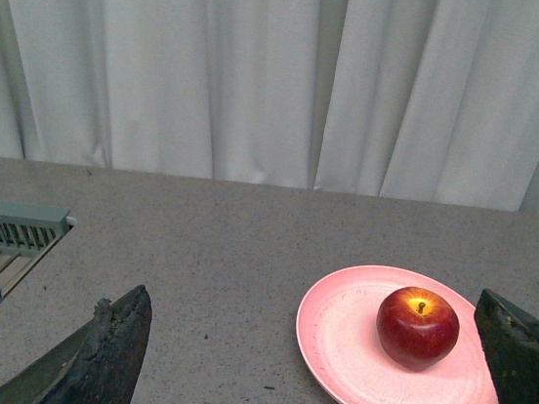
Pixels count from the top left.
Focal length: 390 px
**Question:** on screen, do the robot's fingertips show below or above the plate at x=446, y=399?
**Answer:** Above

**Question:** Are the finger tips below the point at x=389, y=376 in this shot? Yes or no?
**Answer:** No

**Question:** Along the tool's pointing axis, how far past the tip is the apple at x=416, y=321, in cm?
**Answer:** Approximately 20.9 cm

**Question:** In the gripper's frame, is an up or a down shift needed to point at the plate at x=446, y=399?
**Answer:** Down

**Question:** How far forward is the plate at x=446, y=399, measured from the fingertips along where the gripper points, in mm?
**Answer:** Approximately 172 mm

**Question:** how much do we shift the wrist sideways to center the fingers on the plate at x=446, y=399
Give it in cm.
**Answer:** Right by 16.4 cm

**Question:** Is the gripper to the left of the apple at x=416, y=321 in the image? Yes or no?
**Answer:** Yes

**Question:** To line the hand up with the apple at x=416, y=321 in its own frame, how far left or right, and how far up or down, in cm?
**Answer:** Right by 13.2 cm and down by 20.5 cm

